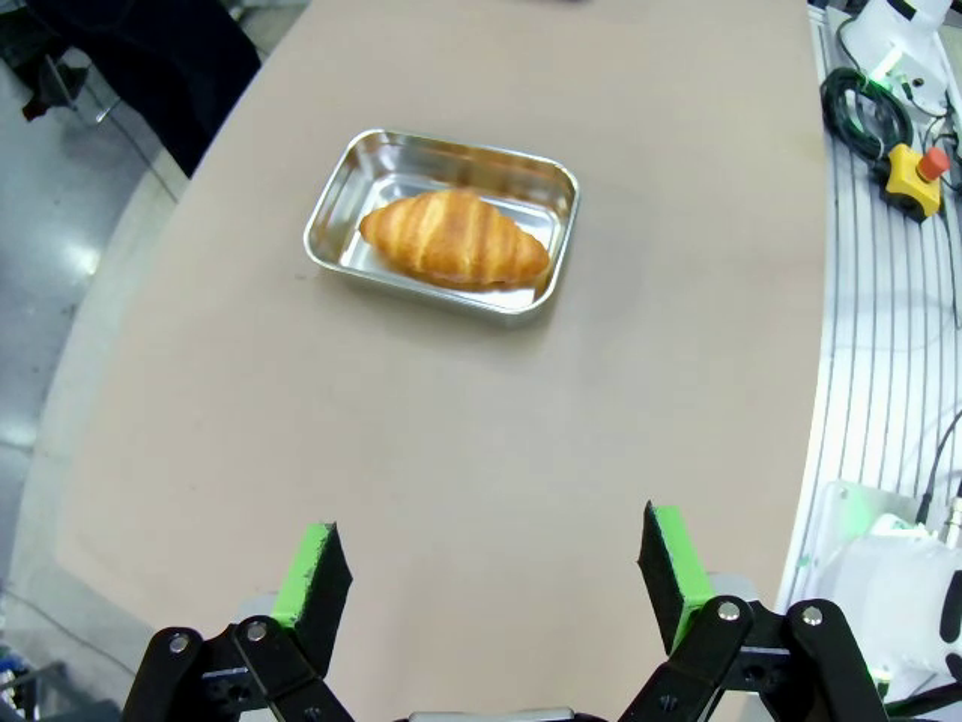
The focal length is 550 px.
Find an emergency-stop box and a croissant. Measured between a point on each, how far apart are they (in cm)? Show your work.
Emergency-stop box: pixel (914, 172), depth ≈ 52.7 cm
Croissant: pixel (453, 238), depth ≈ 39.1 cm
Difference across the image ≈ 61.6 cm
Depth difference = 52.7 − 39.1 = 13.6 cm
Total distance = √(difference across the image² + depth difference²) = √(61.6² + 13.6²) = 63.1 cm
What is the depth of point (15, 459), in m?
1.371
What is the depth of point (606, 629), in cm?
34.8
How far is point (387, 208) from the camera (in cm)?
40.8
